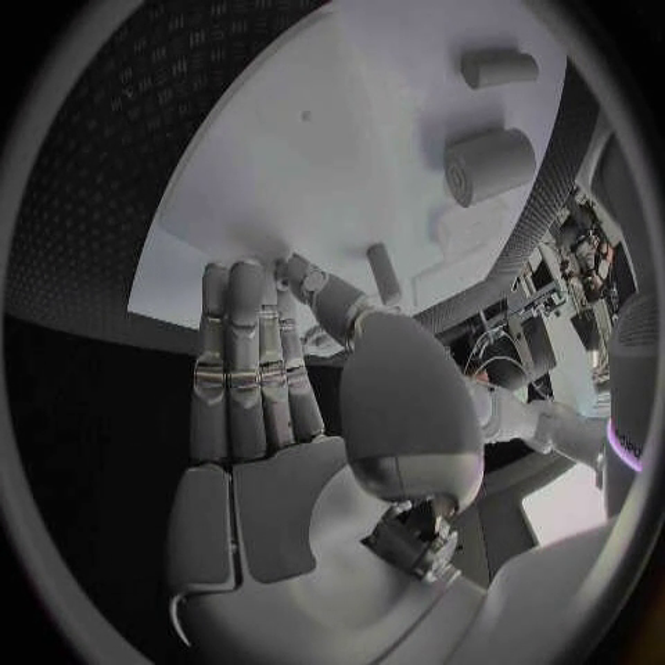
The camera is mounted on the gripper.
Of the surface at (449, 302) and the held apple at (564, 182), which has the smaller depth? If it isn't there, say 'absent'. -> absent
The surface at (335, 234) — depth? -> 12.4 cm
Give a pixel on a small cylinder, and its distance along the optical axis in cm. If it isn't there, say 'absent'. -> (384, 272), 12.8 cm
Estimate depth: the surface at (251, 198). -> 8.3 cm
